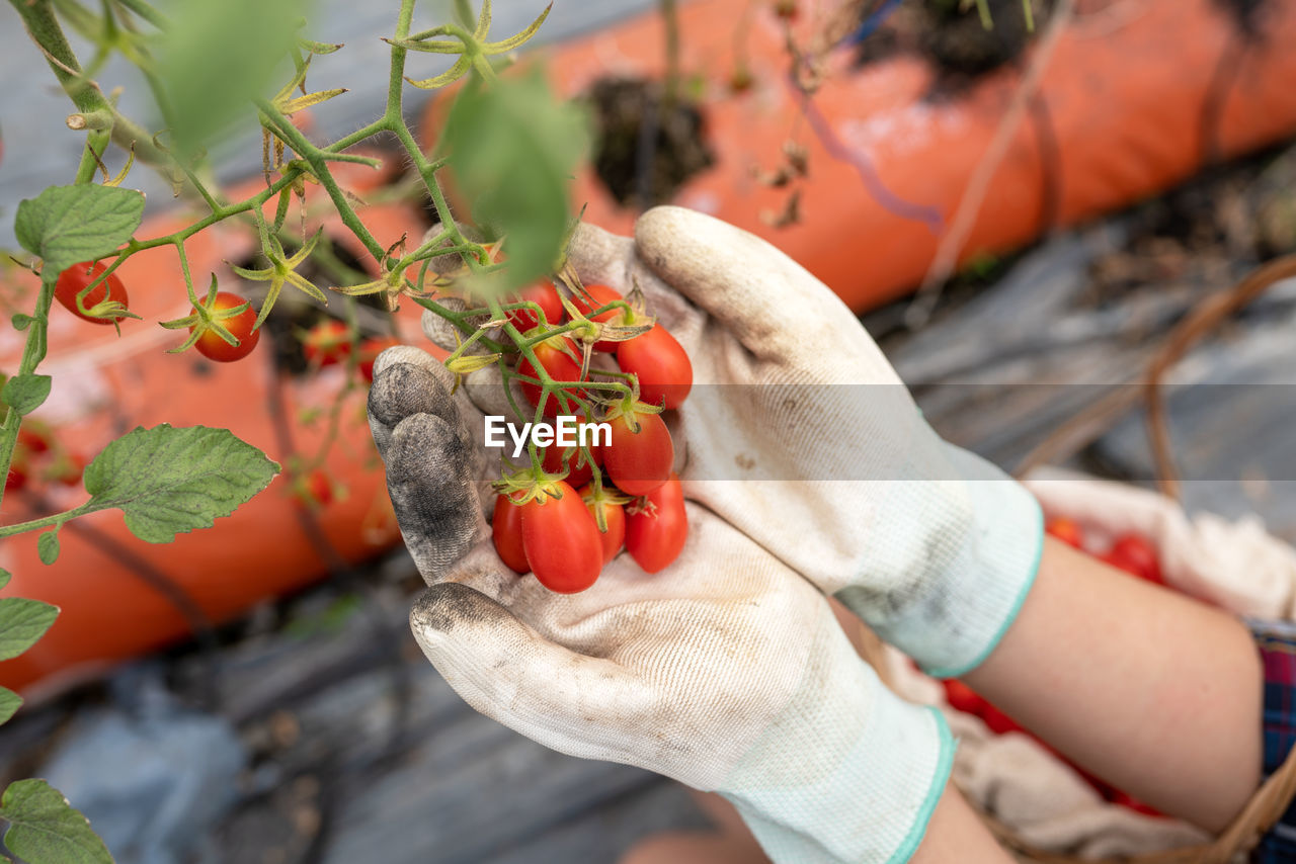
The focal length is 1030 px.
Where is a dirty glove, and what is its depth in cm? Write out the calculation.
Position in the image: (826, 440)
Edges: (635, 227), (996, 642)
Size in pixels = √((996 - 635)² + (642 - 227)²) = 550 px
Real size ≈ 21.8 cm
Depth = focal length × real size / size in pixels = 1030 × 21.8 / 550 = 40.8 cm
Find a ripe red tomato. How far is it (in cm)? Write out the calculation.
Position in the image: (561, 540)
Edges: (554, 484), (574, 592)
Size in pixels = √((574 - 554)² + (592 - 484)²) = 110 px
Real size ≈ 3.4 cm
Depth = focal length × real size / size in pixels = 1030 × 3.4 / 110 = 31.8 cm
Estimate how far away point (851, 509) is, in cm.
40.0
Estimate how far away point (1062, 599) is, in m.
0.434
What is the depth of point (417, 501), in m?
0.336
